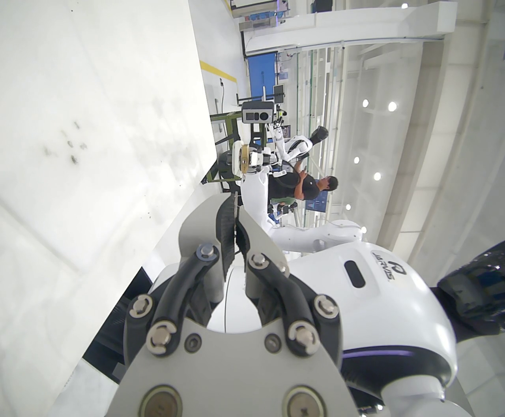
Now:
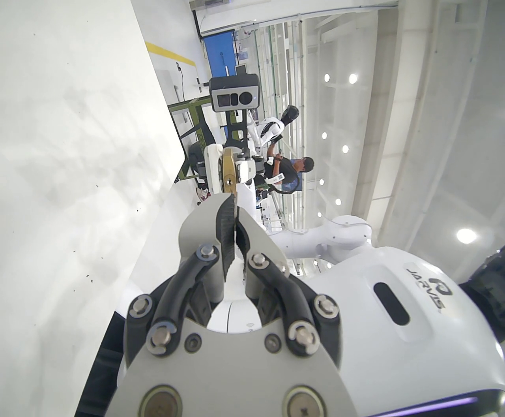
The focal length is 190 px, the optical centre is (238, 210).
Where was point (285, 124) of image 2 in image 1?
[314, 143]
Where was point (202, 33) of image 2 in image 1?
[247, 52]
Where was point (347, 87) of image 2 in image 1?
[385, 115]
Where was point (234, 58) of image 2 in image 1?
[274, 77]
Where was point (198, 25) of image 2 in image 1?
[244, 45]
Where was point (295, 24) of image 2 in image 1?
[338, 50]
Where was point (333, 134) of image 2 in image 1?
[366, 160]
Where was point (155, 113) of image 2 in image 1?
[200, 118]
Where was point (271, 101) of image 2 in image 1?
[305, 121]
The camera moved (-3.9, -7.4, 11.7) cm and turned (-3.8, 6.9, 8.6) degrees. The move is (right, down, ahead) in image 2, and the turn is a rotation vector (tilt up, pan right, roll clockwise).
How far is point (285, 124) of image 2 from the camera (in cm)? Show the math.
In image 1: (314, 143)
Lens distortion: small
Without the rotation = (314, 143) rotated by (3.8, -6.9, -8.6) degrees = (279, 122)
Shift in x = 279 - 285 = -6 px, too small to triangulate
Depth ≈ 255.7 cm
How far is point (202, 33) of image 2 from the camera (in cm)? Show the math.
In image 1: (247, 52)
Lens distortion: too large to triangulate
Depth ≈ 465.7 cm
